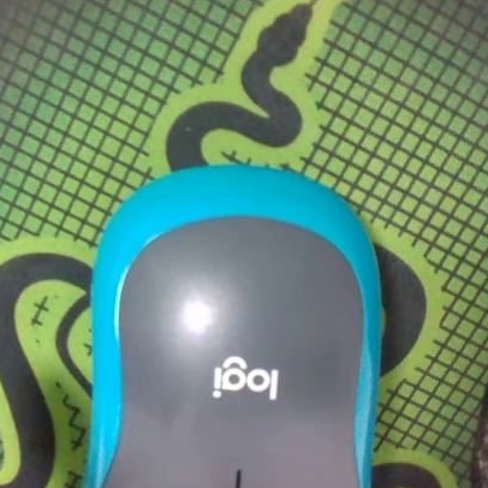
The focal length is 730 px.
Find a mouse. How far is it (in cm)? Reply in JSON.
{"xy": [236, 287], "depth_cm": 12.7}
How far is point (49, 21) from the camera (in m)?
0.15
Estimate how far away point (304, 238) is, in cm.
13.1
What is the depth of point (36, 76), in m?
0.15
